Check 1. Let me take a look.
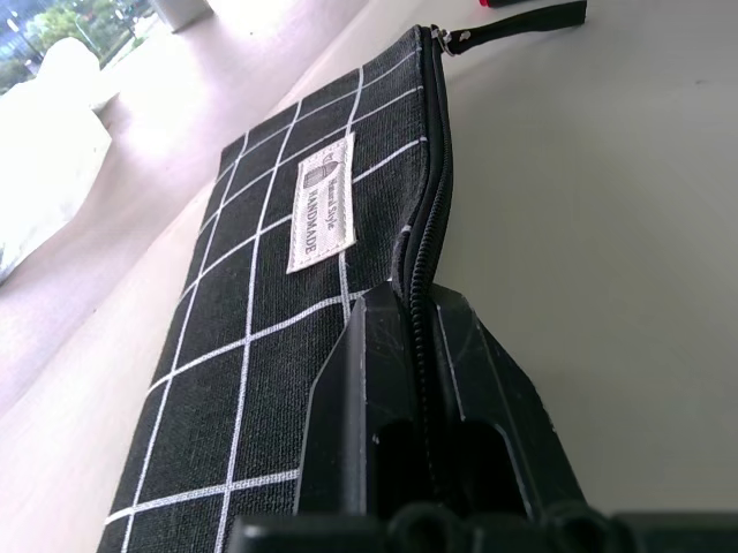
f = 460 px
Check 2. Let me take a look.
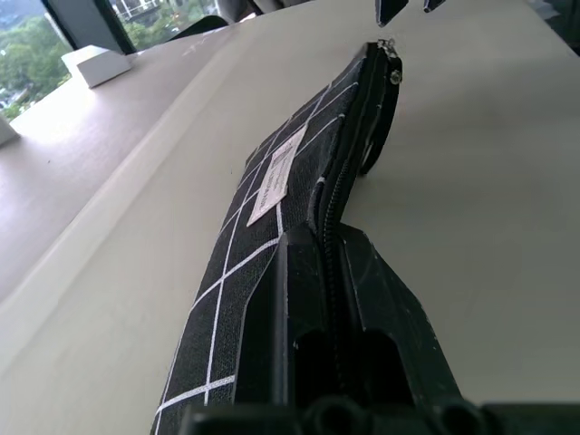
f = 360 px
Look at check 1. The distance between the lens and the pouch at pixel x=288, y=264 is 0.14 metres.
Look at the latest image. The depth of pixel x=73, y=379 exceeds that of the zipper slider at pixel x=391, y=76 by 0.04 metres.
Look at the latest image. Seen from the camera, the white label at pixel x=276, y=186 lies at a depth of 0.14 metres.
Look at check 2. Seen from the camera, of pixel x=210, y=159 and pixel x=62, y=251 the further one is pixel x=210, y=159.
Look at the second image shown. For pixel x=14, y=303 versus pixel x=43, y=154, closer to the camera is pixel x=14, y=303.
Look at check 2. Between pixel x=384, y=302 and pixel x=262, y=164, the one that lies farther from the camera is pixel x=262, y=164.
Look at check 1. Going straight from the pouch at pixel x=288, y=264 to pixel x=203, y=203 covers 0.13 metres.
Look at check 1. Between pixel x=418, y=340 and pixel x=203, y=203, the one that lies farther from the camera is pixel x=203, y=203.
